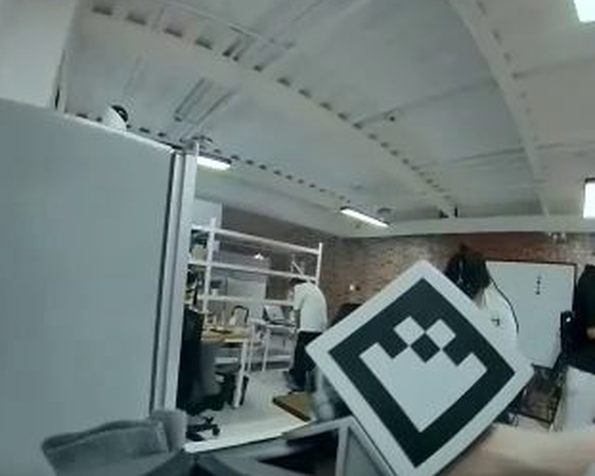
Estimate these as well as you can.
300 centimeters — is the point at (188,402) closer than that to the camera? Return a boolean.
true
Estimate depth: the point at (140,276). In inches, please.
24.1 inches
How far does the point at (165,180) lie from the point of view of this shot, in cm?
68.4 centimeters
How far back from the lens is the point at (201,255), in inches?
161.5 inches
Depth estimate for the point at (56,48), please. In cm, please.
102.6 centimeters
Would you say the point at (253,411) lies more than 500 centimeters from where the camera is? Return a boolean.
false
